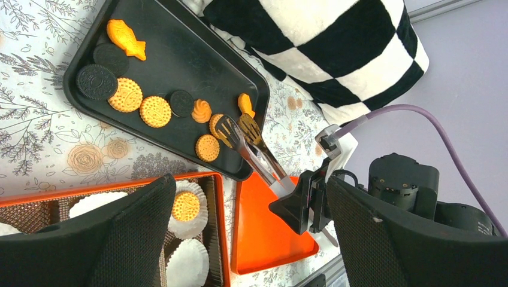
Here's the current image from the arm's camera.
To set a block down between the small orange cookie located at (202, 113) and the dark cookie located at (96, 79) in the image, which side of the small orange cookie located at (202, 113) should it go on, right or left? -> left
Would the dark cookie located at (96, 79) be left of centre in a horizontally flipped copy of this image? -> no
When the gripper slides sideways to push the small orange cookie located at (202, 113), which side of the gripper trails, right or left, from the camera's view? -> right
